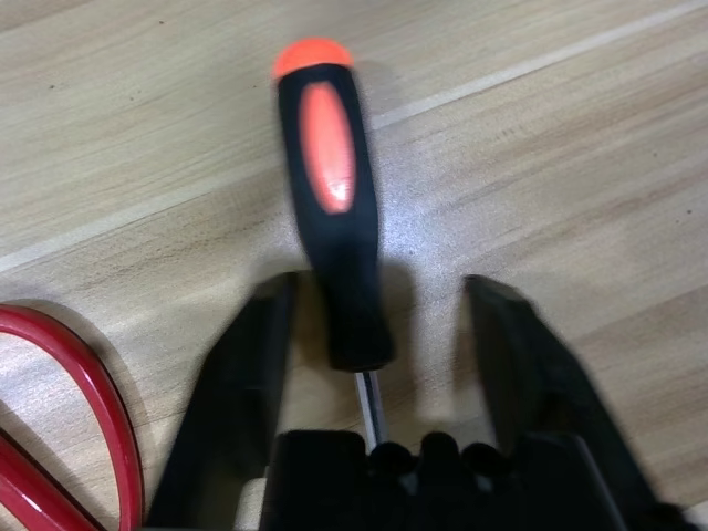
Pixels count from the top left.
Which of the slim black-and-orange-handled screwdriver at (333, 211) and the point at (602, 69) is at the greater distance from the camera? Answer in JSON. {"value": "point at (602, 69)"}
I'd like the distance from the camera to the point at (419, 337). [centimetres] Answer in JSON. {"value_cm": 12.5}
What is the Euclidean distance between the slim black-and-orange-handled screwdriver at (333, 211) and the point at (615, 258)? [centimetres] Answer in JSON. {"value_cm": 8.4}
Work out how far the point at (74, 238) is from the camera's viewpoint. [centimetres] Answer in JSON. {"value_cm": 12.8}
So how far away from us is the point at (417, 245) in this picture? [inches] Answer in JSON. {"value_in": 5.0}
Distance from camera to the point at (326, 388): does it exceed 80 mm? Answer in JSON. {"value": true}
